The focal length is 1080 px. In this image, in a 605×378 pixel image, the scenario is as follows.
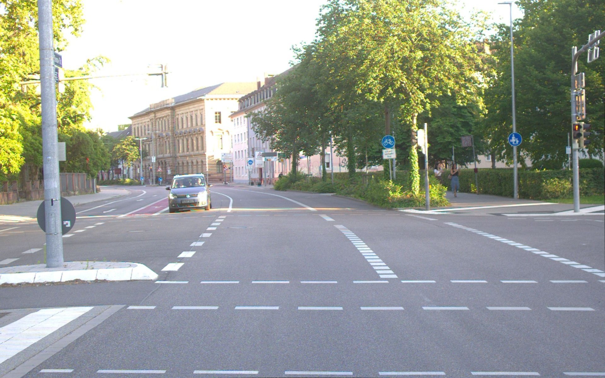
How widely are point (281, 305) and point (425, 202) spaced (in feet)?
103

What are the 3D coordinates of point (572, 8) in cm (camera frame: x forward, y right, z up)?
(4595, 1155, 750)

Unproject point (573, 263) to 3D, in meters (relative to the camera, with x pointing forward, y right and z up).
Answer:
(18.22, 4.61, -1.31)

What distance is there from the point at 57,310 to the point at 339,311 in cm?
318

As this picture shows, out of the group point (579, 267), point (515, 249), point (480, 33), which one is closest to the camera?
point (579, 267)

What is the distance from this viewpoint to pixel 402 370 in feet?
27.6

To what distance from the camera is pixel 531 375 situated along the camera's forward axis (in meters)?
8.22

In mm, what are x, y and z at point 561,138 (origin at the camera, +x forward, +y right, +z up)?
(52498, 12695, 2275)

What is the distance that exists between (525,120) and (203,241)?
104 feet

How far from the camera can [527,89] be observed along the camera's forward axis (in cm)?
5182

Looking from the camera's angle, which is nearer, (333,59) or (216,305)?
(216,305)

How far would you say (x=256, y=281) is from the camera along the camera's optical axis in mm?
15443

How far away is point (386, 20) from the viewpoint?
41.7 meters

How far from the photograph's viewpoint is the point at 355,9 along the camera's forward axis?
166 ft

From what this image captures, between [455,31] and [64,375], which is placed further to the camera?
[455,31]

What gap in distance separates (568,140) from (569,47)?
169 inches

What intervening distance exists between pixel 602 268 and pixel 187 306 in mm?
7835

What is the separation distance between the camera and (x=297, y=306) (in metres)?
12.4

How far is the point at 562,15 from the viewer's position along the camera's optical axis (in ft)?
162

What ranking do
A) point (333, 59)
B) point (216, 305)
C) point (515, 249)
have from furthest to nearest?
point (333, 59) > point (515, 249) > point (216, 305)

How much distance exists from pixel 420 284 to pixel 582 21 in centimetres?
3436

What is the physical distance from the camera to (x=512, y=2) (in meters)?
47.1

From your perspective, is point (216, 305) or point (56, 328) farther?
point (216, 305)
